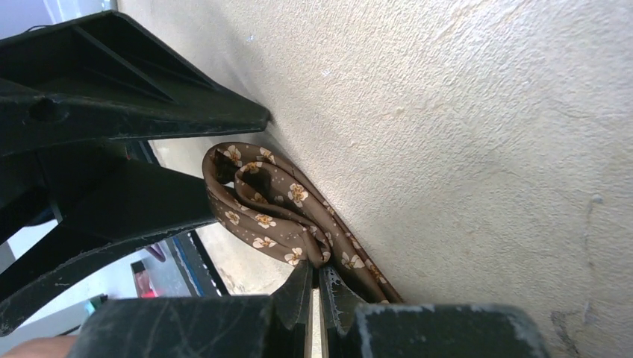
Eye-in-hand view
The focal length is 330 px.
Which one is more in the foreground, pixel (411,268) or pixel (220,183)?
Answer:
pixel (411,268)
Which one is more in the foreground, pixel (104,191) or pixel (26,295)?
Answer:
pixel (26,295)
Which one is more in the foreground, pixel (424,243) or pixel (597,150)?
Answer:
pixel (597,150)
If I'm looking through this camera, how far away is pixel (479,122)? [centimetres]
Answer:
~8.0 cm
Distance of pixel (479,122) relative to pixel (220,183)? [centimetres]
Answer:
~12.1 cm
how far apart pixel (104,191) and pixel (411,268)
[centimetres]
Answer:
~16.0 cm
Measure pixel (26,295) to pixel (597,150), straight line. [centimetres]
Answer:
~19.8 cm
